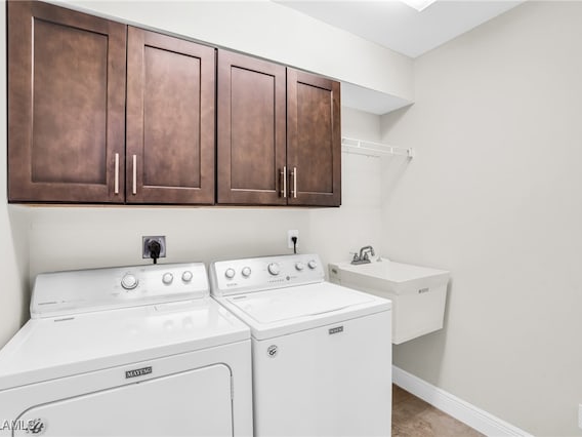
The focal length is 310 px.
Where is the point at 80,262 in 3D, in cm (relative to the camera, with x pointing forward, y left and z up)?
(154, 104, -21)

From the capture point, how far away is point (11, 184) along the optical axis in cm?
112

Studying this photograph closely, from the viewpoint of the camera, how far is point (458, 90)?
2.10 metres

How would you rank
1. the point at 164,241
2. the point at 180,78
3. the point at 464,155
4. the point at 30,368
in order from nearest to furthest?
the point at 30,368 → the point at 180,78 → the point at 164,241 → the point at 464,155

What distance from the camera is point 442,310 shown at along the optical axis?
84.3 inches

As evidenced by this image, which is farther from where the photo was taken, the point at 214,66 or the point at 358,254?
the point at 358,254

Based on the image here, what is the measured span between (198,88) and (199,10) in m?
0.41

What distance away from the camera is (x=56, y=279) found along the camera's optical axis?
1359 mm

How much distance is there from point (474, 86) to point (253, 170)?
1.56 metres

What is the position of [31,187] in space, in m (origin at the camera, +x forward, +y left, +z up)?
(1.15, 0.95, 0.11)

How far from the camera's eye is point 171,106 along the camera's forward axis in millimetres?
1410

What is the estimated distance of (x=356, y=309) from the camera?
4.71 ft

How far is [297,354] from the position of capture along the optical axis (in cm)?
126

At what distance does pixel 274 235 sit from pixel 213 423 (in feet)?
3.91

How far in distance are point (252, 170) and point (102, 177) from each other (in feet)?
2.19

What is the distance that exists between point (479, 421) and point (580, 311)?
0.95 metres

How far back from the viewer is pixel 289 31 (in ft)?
5.92

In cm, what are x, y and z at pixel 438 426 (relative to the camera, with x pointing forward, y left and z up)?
(202, -95, -135)

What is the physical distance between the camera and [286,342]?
4.04ft

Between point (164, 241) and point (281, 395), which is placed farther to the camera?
point (164, 241)

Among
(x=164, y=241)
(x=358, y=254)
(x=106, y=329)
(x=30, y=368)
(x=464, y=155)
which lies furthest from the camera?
(x=358, y=254)

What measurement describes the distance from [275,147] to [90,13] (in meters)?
0.97
